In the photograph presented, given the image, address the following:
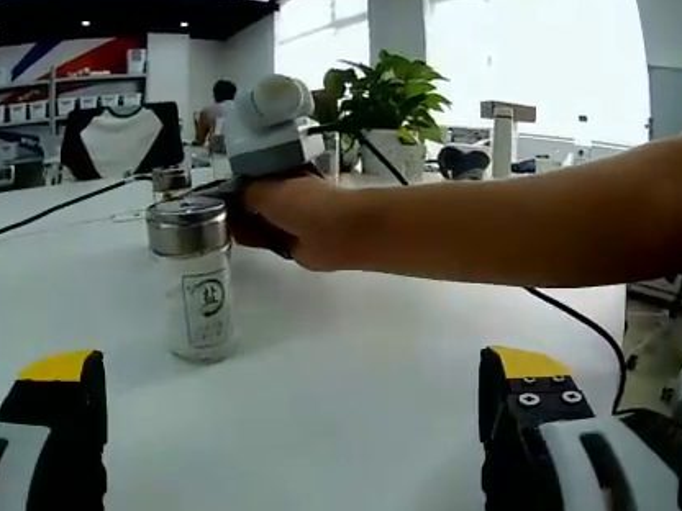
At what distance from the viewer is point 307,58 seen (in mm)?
3421

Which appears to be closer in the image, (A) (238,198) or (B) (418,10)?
(A) (238,198)

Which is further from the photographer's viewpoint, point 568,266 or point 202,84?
point 202,84

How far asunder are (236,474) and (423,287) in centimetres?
21.3

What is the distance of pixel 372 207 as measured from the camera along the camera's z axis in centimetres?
22.0

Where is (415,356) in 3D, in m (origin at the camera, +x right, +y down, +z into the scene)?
(0.045, 0.061, 0.197)

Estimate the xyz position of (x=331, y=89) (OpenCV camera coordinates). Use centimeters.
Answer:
(-1.8, -49.0, 93.8)

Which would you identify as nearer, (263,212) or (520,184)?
(520,184)

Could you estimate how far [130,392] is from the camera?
14.5cm

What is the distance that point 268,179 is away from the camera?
9.91 inches

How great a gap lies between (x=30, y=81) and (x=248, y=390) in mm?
5388

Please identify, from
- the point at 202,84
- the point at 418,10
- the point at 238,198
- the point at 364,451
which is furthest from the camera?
the point at 202,84

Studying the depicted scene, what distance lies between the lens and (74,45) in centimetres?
312.6

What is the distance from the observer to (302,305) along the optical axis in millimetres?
254

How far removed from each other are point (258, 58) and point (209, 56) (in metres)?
1.137

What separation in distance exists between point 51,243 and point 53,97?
4.667 meters

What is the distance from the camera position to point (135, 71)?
366.9 cm

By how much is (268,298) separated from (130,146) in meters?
1.058

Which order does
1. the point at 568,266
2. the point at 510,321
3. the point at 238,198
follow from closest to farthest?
the point at 568,266 → the point at 510,321 → the point at 238,198

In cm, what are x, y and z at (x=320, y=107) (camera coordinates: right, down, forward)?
(-5.4, -43.6, 95.0)

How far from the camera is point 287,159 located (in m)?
0.247

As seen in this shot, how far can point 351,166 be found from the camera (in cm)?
99.8

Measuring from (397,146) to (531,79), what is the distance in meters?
1.723
